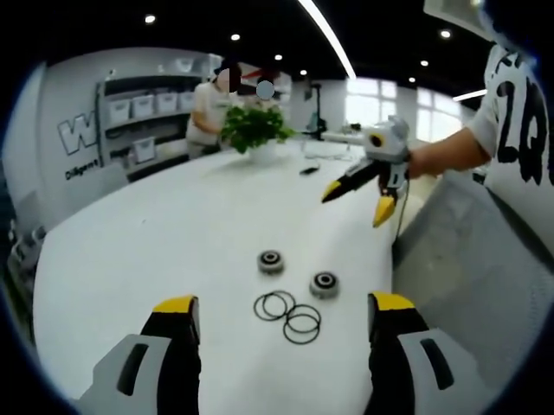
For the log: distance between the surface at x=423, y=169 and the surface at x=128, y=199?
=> ~0.982 m
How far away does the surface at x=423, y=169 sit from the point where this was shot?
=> ~0.291 m
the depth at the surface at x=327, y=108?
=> ~4.243 m
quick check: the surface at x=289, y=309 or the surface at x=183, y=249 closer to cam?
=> The surface at x=289, y=309
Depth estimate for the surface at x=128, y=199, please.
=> ~0.578 m
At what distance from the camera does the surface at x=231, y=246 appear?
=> ~0.336 m
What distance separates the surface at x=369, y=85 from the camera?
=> ~3.533 m
